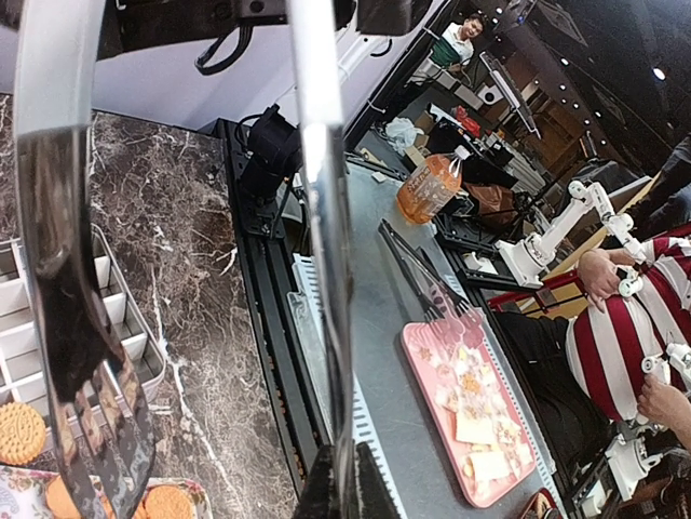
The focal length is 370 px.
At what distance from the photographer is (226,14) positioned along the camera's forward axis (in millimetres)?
127

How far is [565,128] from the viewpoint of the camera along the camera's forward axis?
472.1cm

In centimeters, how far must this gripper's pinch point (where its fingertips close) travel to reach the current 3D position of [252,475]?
27.9

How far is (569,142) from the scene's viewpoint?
15.650 feet

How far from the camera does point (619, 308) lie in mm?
745

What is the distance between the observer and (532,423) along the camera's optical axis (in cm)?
60.7

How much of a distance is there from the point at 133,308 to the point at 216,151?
1.248 feet

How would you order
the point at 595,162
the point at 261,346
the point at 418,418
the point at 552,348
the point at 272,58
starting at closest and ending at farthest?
the point at 261,346 → the point at 418,418 → the point at 272,58 → the point at 552,348 → the point at 595,162

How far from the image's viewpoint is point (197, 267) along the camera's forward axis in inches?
17.13

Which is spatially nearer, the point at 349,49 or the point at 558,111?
the point at 349,49

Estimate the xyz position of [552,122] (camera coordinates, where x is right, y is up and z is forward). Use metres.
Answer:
(3.382, 2.167, 4.860)

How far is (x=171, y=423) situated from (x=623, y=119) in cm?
588.4

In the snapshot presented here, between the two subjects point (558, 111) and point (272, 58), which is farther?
point (558, 111)

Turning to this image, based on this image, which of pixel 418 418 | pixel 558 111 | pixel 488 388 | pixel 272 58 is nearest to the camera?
pixel 418 418

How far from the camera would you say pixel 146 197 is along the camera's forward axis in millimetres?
455

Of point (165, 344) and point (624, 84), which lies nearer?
point (165, 344)

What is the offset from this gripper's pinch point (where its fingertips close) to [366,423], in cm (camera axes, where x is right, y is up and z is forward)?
(3.4, -14.3, 33.0)

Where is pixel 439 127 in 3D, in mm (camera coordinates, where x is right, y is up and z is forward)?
(1065, 1378, 3549)

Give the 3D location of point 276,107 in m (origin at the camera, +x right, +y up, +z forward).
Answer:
(-0.081, 0.210, 0.474)

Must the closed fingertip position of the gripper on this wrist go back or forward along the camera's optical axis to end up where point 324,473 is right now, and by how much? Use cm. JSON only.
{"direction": "back", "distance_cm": 1.9}

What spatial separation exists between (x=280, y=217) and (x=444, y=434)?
0.40 m

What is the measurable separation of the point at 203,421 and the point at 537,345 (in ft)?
2.91

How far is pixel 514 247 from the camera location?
0.99m

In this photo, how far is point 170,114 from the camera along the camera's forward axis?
60.2 cm

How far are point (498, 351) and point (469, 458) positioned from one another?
29.5 centimetres

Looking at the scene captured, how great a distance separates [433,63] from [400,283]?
46.7cm

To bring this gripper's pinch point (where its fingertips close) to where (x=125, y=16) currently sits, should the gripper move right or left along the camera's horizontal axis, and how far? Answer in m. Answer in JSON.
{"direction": "left", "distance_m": 0.091}
